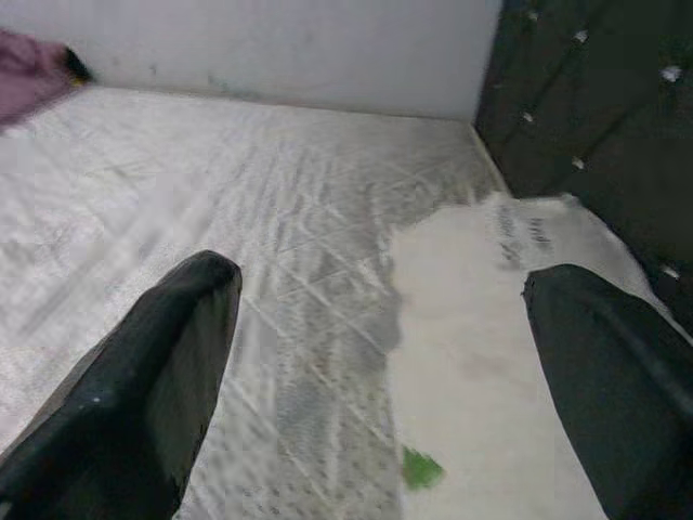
Can you measure the small green scrap at (420, 469) to the spot at pixel (341, 378)?

About 20.1 cm

What's the depth of the small green scrap at (420, 469) in this frame?

About 39.1 cm

Say the depth of the spot at pixel (481, 373).

About 41.2 cm

Camera distance of the spot at pixel (579, 47)?

About 77.1 cm

From where the camera sits, does the spot at pixel (146, 237) lie nearer than the spot at pixel (90, 365)?

No

Please determine whether the spot at pixel (267, 254) is closer to the camera than the spot at pixel (478, 433).

No

